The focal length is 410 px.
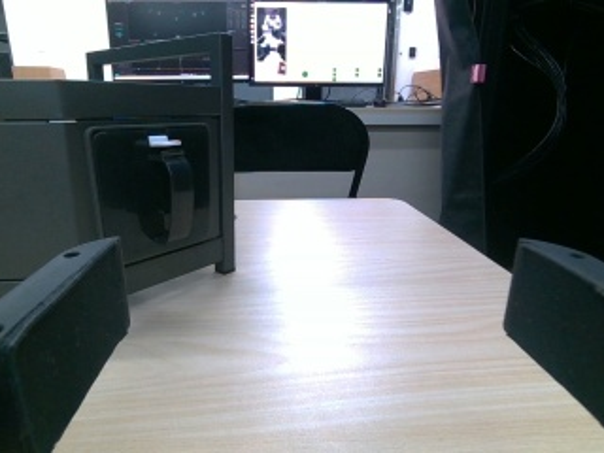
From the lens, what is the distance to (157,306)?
15.3 centimetres

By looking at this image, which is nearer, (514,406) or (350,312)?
(514,406)

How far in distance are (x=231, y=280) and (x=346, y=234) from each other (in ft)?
0.292

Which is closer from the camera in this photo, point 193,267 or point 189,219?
point 189,219

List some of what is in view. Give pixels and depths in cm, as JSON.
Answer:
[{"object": "counter", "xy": [333, 312], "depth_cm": 15.3}]

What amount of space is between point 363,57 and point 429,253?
1.848 metres

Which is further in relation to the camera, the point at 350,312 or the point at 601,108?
the point at 601,108

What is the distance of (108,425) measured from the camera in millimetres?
95

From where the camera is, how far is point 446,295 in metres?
0.170

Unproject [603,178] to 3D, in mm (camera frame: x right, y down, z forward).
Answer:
(834, -134, 1182)

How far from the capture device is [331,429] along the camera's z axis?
0.320 feet

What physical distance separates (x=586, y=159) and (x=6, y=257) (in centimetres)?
144.2

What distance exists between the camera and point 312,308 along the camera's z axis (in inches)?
6.10

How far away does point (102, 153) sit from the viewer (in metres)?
0.125

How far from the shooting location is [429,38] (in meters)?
2.572

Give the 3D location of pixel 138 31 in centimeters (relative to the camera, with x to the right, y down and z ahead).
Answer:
(-73.4, -87.8, 179.5)

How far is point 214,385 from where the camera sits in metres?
0.110

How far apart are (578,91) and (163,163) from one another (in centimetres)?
145.1
